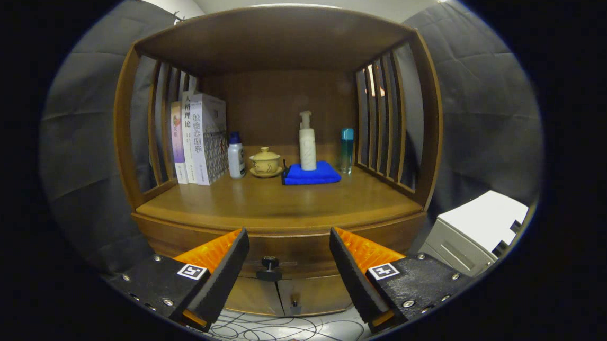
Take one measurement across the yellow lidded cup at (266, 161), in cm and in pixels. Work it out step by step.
True span ≈ 7.4 cm
Edge pixels: (251, 163), (280, 161)
Apparent span = sqrt((280 - 251)^2 + (163 - 161)^2) = 29 px
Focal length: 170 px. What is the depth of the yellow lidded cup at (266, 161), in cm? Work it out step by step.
Depth = focal length * true span / apparent span = 170 * 7.4 / 29 = 43.4 cm
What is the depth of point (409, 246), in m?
0.217
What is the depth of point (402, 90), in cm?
27.1
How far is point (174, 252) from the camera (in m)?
0.220
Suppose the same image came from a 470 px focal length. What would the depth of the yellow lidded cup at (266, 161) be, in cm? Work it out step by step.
Depth = focal length * true span / apparent span = 470 * 7.4 / 29 = 119.9 cm
